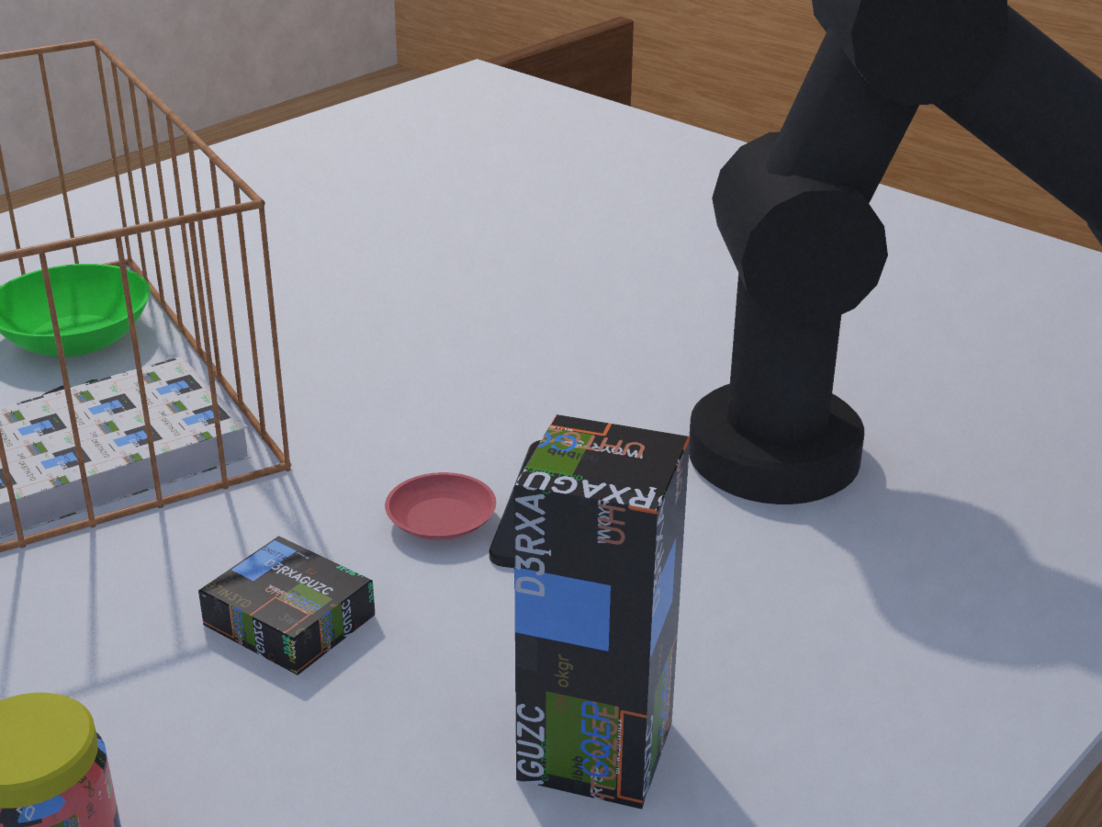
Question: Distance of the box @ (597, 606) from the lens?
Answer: Around 754 mm

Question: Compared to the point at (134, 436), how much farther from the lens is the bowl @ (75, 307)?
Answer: Around 213 mm

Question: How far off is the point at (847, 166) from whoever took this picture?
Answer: Around 960 mm

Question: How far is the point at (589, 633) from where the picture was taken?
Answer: Around 764 mm

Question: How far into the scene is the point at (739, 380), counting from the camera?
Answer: Around 1063 mm

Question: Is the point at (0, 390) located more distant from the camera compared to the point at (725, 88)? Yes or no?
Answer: No

